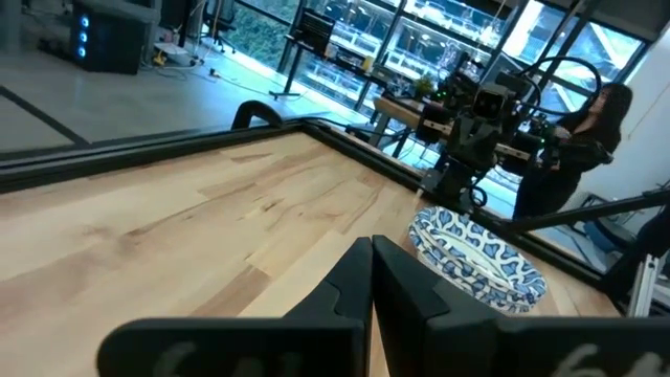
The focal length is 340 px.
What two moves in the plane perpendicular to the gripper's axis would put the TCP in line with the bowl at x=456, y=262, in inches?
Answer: Shift 4.8 in right and 5.9 in down.
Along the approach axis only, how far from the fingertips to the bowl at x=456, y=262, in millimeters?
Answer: 235 mm more.
